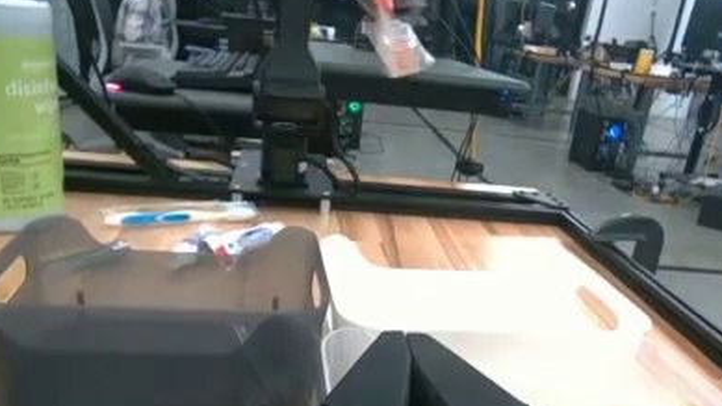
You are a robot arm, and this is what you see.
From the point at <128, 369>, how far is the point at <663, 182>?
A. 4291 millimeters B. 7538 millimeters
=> A.
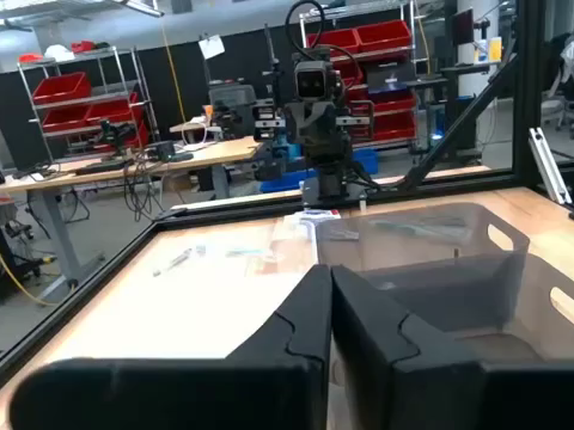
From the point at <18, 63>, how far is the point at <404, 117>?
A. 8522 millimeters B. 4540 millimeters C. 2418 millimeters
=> B.
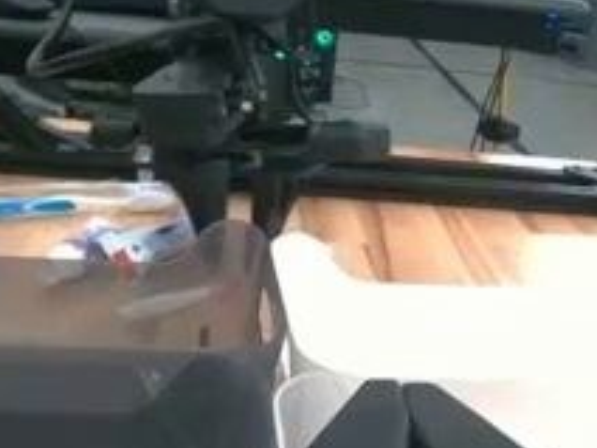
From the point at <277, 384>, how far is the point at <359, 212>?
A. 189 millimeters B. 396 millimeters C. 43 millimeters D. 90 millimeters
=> B.
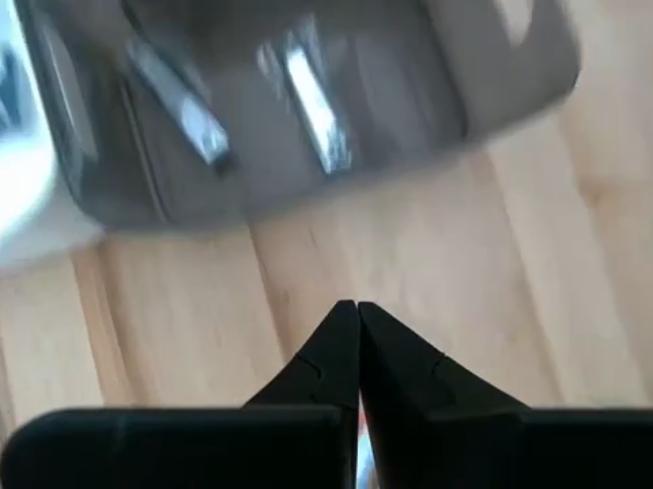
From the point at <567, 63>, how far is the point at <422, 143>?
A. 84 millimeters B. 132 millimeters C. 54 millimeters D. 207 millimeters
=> A.
